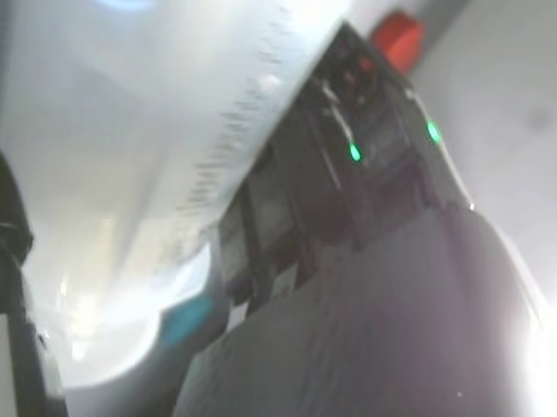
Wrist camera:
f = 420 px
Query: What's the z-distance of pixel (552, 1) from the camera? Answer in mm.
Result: It's roughly 295 mm from the lens.
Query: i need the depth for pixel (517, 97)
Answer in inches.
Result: Roughly 12.3 in from the viewpoint.
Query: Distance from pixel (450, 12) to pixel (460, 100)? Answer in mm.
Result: It's about 65 mm.
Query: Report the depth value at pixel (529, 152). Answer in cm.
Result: It's about 30.9 cm away.
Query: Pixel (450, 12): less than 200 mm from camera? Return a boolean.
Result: false
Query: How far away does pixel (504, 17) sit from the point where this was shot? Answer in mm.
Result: Depth: 313 mm.
